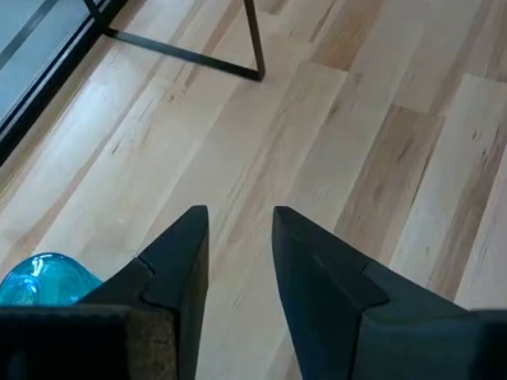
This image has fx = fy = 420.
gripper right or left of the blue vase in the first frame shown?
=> right
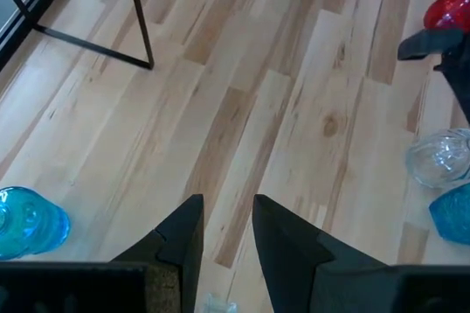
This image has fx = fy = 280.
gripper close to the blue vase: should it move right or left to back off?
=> left
